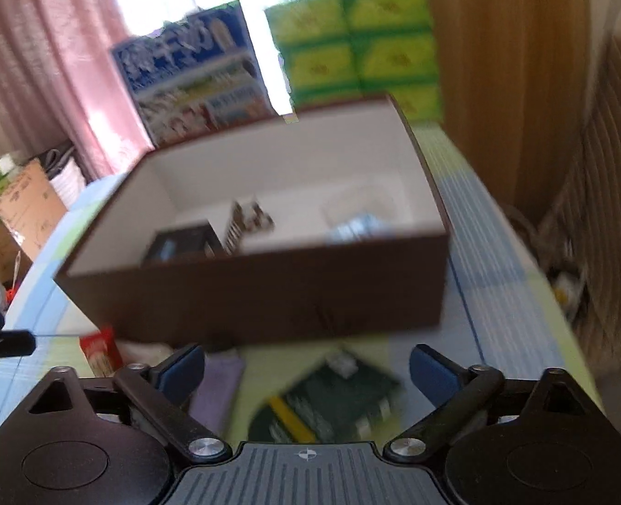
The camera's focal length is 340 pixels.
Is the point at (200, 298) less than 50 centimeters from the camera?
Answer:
Yep.
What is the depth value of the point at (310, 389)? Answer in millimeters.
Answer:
246 millimeters.
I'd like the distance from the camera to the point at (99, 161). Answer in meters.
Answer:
1.452 meters.
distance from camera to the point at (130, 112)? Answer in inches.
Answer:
54.0 inches.
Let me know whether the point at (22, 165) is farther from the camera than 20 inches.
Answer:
Yep.
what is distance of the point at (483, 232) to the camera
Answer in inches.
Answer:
13.4 inches.
